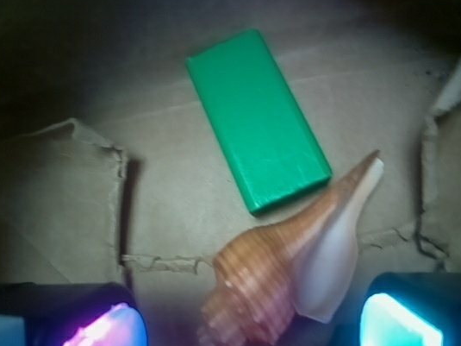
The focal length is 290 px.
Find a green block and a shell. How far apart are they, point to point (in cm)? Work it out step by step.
Green block: pixel (277, 161), depth ≈ 9.2 cm
Shell: pixel (290, 267), depth ≈ 7.5 cm
Gap in the image plane ≈ 3.0 cm
Depth gap = 9.2 - 7.5 = 1.7 cm
Distance = √(gap in the image plane² + depth gap²) = √(3.0² + 1.7²) = 3.4 cm
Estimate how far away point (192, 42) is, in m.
0.109
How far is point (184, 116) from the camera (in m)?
0.112
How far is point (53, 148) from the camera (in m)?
0.113
